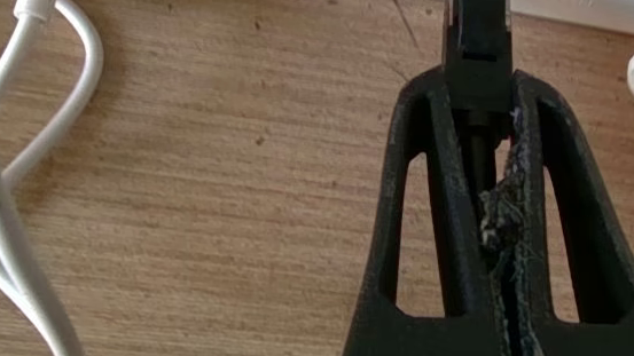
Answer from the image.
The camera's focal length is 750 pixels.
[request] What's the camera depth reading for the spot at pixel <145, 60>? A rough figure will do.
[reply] Its depth is about 16 cm.
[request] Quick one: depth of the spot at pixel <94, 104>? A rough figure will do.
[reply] Estimated at 16 cm.
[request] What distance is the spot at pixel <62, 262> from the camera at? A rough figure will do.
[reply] It's roughly 15 cm from the lens.
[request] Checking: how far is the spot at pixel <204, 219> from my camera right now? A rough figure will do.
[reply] About 15 cm.
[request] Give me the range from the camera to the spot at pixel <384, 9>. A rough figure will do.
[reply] Close to 17 cm.
